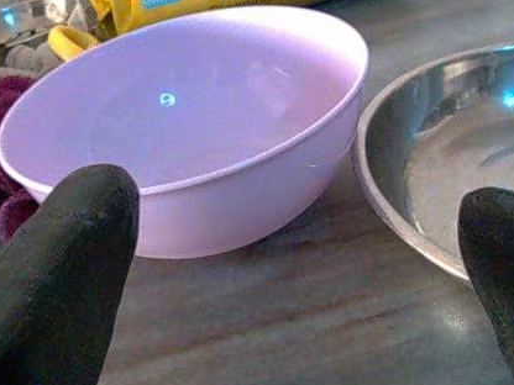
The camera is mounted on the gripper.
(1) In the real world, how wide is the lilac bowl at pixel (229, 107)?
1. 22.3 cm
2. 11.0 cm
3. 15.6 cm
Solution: 2
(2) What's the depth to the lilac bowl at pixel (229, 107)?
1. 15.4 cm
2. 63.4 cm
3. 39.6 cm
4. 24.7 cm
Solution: 4
